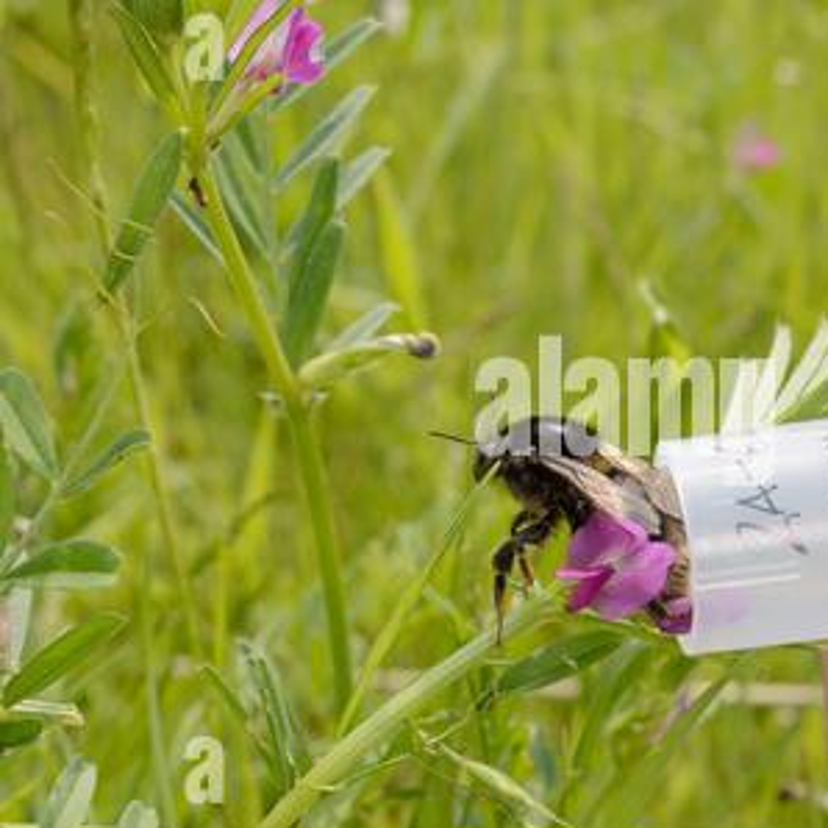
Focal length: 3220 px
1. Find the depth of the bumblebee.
303 mm
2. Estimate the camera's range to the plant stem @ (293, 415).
334 mm
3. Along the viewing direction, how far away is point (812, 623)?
310 mm
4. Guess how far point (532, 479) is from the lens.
305 mm
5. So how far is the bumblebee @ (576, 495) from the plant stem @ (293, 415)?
43 mm
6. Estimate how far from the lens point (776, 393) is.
329 mm
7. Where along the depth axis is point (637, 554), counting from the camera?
302 mm
